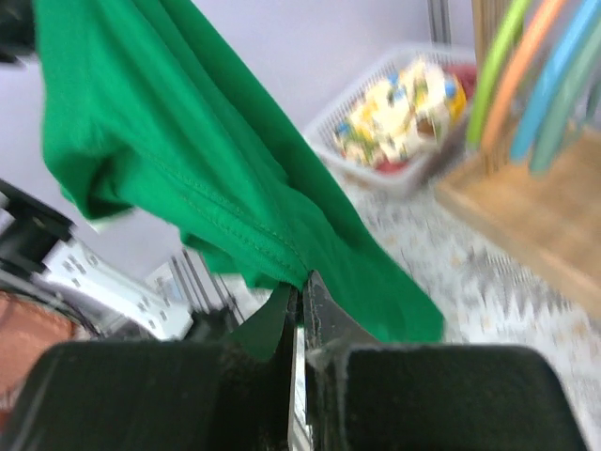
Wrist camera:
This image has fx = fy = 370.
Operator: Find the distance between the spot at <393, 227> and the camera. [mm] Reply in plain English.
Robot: 677 mm.
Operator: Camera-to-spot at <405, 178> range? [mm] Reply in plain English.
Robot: The depth is 606 mm.
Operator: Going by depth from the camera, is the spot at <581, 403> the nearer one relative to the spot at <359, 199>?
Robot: Yes.
